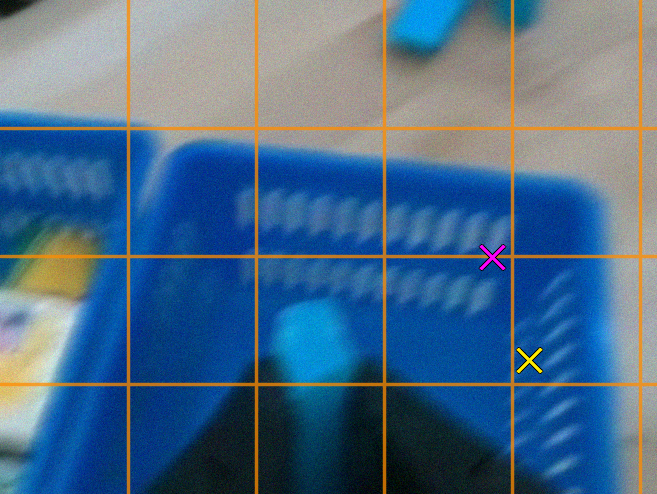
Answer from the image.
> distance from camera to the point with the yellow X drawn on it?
20.0 cm
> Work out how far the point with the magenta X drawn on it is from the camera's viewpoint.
20.7 cm
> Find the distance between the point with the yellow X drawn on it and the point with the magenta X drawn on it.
2.9 cm
